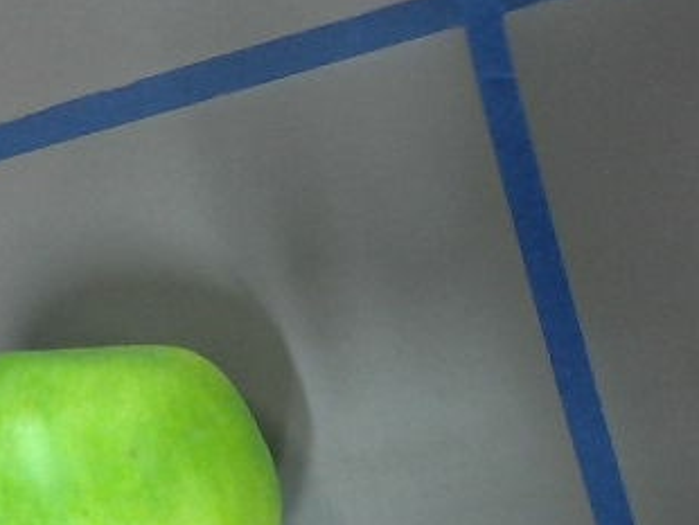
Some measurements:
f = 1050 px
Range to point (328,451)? Point (328,451) sits about 0.277 m away.
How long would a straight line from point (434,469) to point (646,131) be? It comes to 0.103 m.
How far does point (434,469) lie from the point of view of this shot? Looks like 0.274 m.
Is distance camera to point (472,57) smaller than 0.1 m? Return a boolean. False
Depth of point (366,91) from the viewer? Estimated at 0.270 m.
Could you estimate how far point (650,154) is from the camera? Maybe 0.264 m.
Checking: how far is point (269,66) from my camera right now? 0.271 m or so.
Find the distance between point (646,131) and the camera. Around 0.264 m.
